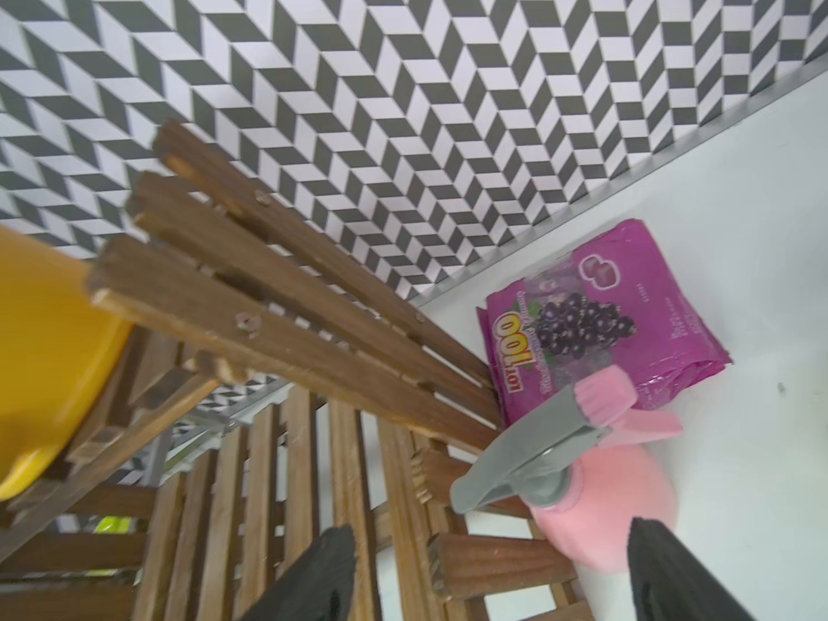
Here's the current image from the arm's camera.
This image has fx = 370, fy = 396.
The purple packet located at (x=597, y=321): how far in front of the fingers, along the direction the hand points?

approximately 20.2 cm

How far apart sideways are the gripper tips and the pink spray bottle located at (x=615, y=513), and in what direction?

right: 7.2 cm

How far is the purple packet located at (x=597, y=321) laterally from where the fingertips are?

right: 9.8 cm

What advance is still needed to bring the fingertips level with the pink spray bottle located at (x=615, y=513)?

approximately 7.1 cm

